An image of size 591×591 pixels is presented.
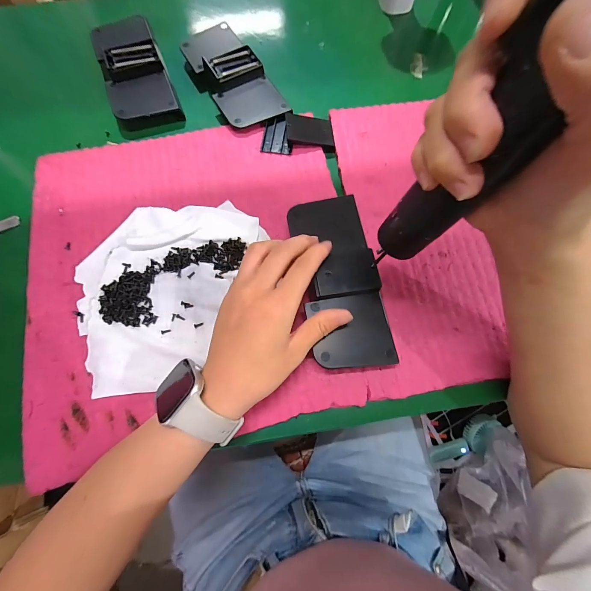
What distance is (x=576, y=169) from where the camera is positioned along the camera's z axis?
11.1 cm

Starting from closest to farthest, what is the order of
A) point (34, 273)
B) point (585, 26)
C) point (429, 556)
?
point (585, 26) → point (34, 273) → point (429, 556)

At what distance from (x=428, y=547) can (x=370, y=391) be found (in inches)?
9.87

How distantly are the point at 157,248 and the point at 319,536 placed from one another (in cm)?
36.0

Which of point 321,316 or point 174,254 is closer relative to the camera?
point 321,316

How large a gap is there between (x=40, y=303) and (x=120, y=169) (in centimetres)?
16.0

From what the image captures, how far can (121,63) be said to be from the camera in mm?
338

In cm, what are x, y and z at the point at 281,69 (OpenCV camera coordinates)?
(-1.8, -29.6, 38.8)

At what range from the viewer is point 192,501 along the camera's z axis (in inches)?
16.69

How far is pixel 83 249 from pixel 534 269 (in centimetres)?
37.0

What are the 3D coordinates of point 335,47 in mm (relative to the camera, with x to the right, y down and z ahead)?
(52, -326, 389)

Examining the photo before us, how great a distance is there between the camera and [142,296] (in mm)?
278

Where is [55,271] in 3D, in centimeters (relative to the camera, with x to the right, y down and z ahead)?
(-23.2, -2.3, 28.6)

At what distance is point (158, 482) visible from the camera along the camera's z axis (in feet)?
0.697

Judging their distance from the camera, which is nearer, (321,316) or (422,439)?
(321,316)

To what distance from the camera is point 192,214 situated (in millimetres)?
301

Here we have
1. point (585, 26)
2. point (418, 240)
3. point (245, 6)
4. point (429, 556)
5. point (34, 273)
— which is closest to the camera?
point (585, 26)

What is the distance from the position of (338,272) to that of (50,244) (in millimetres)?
284

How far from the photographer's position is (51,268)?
287mm

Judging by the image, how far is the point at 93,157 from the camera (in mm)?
327

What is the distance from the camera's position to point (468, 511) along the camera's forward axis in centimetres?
64.2

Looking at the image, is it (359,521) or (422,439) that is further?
(422,439)

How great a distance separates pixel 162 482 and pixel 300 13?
555 millimetres
